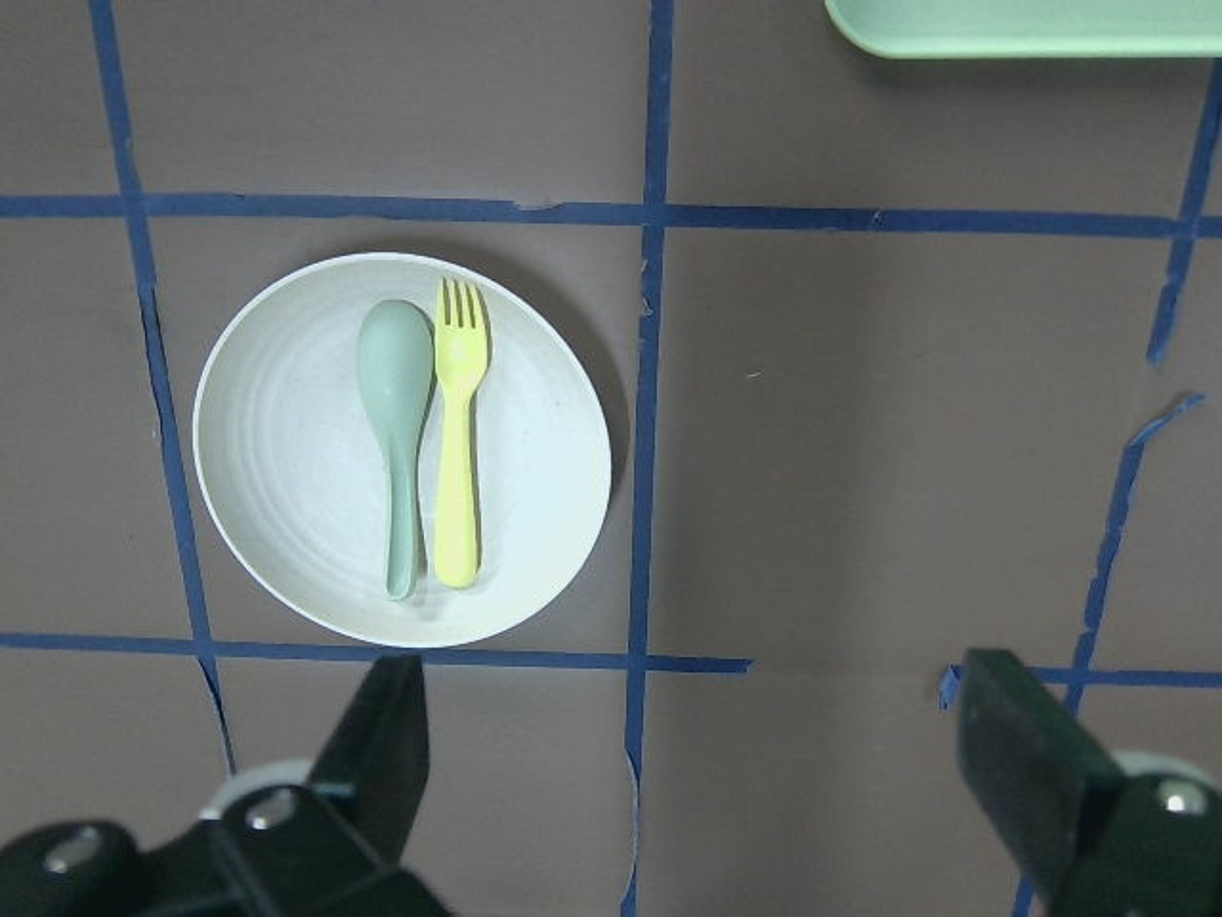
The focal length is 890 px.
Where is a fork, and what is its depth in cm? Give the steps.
Position in the image: (461, 342)
Endpoints: (459, 587), (462, 281)
Size in the image = sqrt((462 - 459)^2 + (587 - 281)^2) = 306 px
Physical size ≈ 15.3 cm
Depth = focal length * physical size / size in the image = 890 * 15.3 / 306 = 44.5 cm
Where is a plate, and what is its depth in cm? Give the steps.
Position in the image: (291, 472)
Endpoints: (210, 354), (593, 546)
Size in the image = sqrt((593 - 210)^2 + (546 - 354)^2) = 428 px
Physical size ≈ 19.6 cm
Depth = focal length * physical size / size in the image = 890 * 19.6 / 428 = 40.8 cm
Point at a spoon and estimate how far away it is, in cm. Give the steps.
Position in the image: (392, 342)
Endpoints: (395, 300), (395, 598)
Size in the image = 598 - 300 = 298 px
Physical size ≈ 14.8 cm
Depth = focal length * physical size / size in the image = 890 * 14.8 / 298 = 44.2 cm
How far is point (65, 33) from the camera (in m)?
0.380
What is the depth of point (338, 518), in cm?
45.3
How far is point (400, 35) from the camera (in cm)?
37.8
